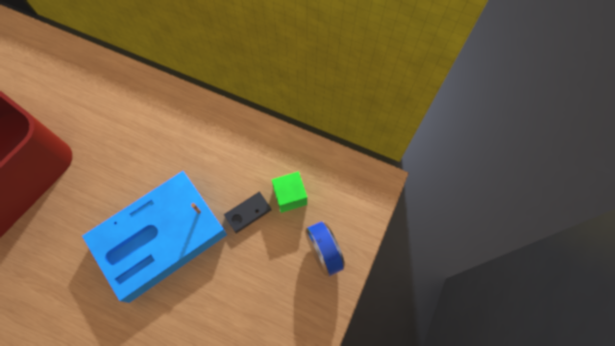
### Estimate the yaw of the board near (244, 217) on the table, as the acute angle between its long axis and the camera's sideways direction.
approx. 35 deg

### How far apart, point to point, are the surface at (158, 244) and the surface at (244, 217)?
approx. 5.7 inches

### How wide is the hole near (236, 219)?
approx. 0.7 inches

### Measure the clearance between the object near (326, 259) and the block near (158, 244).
approx. 5.2 inches

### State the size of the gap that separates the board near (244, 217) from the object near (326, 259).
approx. 3.0 inches

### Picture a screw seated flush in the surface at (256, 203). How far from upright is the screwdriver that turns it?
approx. 0 deg

